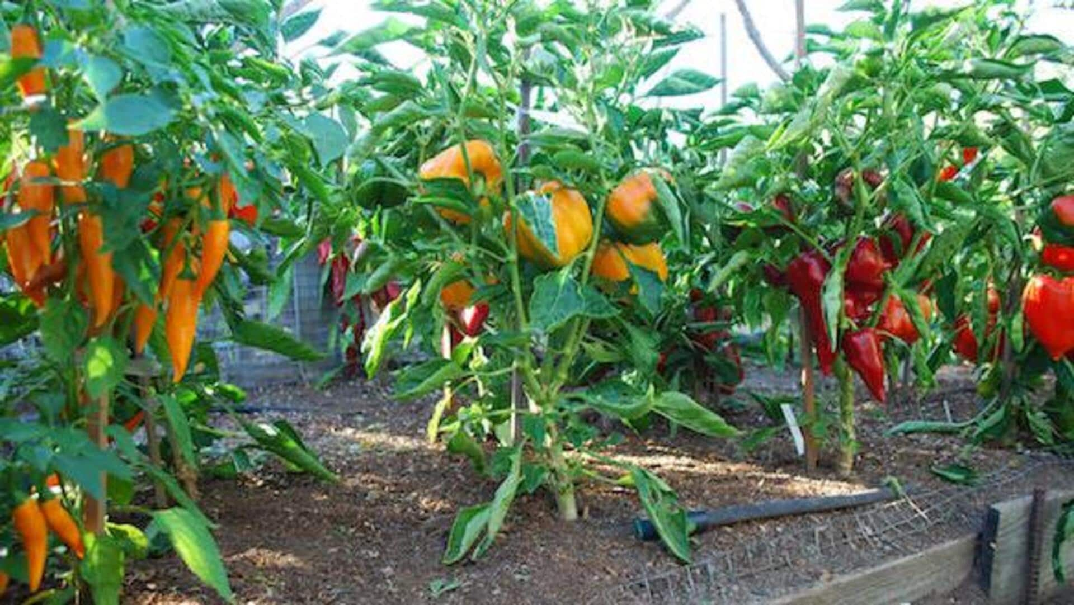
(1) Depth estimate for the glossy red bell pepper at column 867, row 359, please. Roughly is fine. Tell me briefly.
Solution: It's roughly 2.5 metres from the lens.
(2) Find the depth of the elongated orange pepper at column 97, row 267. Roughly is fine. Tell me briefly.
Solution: That's 1.8 metres.
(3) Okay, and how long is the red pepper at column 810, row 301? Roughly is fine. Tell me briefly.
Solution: Estimated 0.2 metres.
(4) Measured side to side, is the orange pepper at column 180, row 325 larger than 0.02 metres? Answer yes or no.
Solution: yes
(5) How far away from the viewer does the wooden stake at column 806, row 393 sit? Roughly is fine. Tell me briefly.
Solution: The depth is 2.6 metres.
